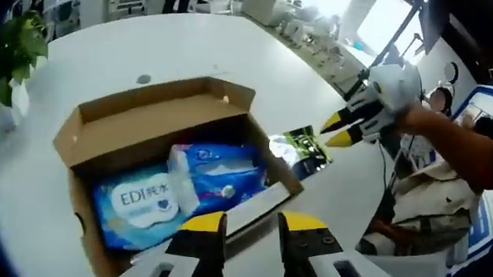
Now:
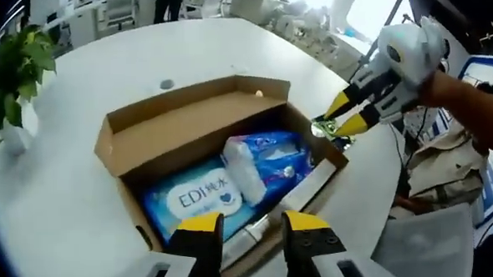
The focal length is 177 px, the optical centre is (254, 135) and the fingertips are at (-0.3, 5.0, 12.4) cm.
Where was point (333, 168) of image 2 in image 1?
[286, 194]
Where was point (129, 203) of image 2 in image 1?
[76, 194]
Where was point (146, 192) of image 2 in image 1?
[96, 185]
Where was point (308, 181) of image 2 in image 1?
[251, 204]
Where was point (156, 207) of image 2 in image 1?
[102, 201]
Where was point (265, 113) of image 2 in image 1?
[222, 121]
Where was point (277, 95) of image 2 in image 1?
[241, 104]
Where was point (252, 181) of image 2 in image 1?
[186, 193]
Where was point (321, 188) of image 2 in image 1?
[265, 213]
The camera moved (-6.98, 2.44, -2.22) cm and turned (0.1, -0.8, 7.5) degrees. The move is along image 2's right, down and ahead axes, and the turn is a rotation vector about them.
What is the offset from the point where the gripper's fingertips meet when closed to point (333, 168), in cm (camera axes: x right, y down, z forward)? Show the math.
Match in image 1: (286, 194)
Lens distortion: too large to triangulate
Depth by eye ≈ 27.1 cm
Right of the camera ≈ 13.2 cm
Down from the camera ≈ 5.5 cm
Offset = (right, down, depth) - fingertips = (13.2, 5.5, 27.1) - (-0.3, 5.0, 12.4) = (13.5, 0.5, 14.7) cm
Would closing now pinch that exact spot? no
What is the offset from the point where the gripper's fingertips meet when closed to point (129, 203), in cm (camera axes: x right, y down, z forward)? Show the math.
Match in image 1: (76, 194)
Lens distortion: too large to triangulate
Depth by eye ≈ 13.6 cm
Right of the camera ≈ -12.7 cm
Down from the camera ≈ 7.0 cm
Offset = (right, down, depth) - fingertips = (-12.7, 7.0, 13.6) - (-0.3, 5.0, 12.4) = (-12.4, 2.0, 1.2) cm
Would closing now pinch that exact spot? no
